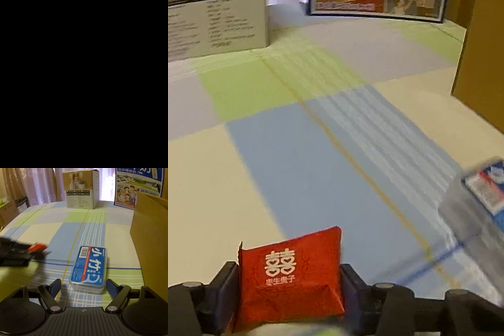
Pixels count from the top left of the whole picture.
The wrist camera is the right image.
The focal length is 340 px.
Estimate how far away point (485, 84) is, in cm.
25.7
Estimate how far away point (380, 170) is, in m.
0.224
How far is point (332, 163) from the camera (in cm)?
22.8
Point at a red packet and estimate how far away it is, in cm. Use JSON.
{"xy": [292, 279], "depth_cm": 13.4}
